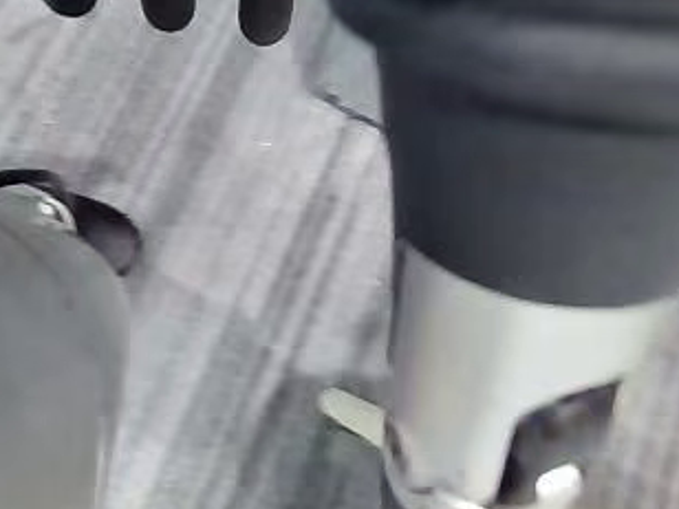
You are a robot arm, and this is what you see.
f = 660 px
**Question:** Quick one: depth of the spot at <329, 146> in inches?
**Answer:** 23.9 inches

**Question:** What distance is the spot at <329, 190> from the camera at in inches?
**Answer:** 23.7 inches

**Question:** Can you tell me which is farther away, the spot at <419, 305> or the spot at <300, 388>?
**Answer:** the spot at <300, 388>

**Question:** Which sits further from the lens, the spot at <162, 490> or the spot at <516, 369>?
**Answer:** the spot at <162, 490>

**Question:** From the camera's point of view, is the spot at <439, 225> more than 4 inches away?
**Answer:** no

